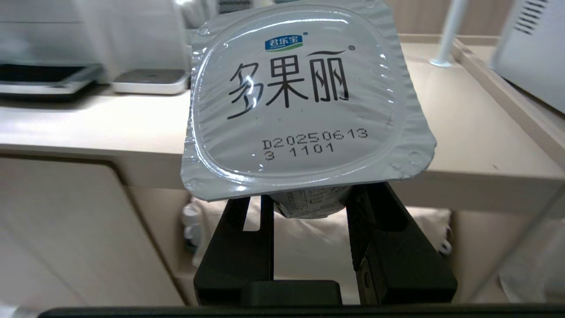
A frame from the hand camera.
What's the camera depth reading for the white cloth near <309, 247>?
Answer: around 814 millimeters
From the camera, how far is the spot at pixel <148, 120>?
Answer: around 620 millimeters
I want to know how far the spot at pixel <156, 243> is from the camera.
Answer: around 749 millimeters
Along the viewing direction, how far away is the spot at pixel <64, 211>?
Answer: around 679 millimeters
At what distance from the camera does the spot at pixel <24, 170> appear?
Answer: around 598 millimeters
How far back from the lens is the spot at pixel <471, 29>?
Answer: around 958 millimeters
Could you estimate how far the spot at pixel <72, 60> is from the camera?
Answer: around 725 millimeters
